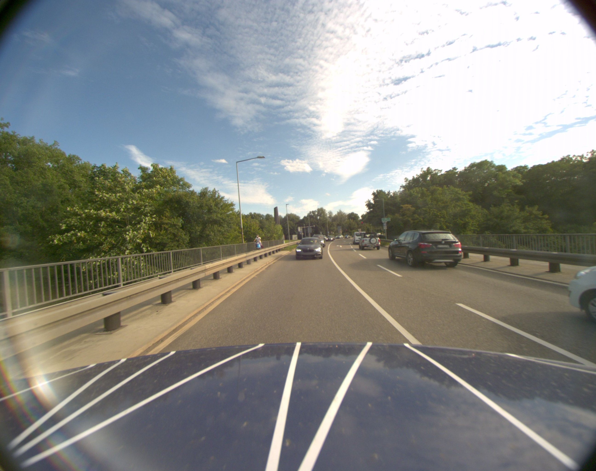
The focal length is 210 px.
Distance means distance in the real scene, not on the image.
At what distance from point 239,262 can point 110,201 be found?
38.8 ft

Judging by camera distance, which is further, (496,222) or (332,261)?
(496,222)

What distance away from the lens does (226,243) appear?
71.4ft

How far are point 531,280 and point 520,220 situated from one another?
37.5 metres

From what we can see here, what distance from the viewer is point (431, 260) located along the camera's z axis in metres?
8.18

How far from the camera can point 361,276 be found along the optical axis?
27.3 feet

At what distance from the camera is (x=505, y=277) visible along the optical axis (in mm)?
7255

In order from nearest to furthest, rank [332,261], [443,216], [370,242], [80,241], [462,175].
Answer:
[332,261] < [80,241] < [370,242] < [443,216] < [462,175]

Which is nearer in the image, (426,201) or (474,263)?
(474,263)

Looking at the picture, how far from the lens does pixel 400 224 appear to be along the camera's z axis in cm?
3471

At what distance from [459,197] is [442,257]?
3653 cm

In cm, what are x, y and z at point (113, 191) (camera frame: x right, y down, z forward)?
(-1300, -326, 1462)

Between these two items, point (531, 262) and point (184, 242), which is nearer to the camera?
point (531, 262)

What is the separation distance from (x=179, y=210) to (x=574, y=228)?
5992 centimetres

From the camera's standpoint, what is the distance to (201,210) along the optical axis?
1967 centimetres

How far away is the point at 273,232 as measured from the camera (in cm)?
3281

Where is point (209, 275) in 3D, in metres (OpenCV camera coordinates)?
(-2.69, 1.11, 6.26)

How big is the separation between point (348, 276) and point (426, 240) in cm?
342

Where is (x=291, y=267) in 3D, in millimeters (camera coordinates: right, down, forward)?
(-415, 1579, 11077)

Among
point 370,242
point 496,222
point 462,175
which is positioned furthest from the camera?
point 462,175

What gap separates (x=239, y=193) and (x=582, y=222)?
60.0 metres

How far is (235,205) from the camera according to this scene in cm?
2205

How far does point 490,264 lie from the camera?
9.27 m
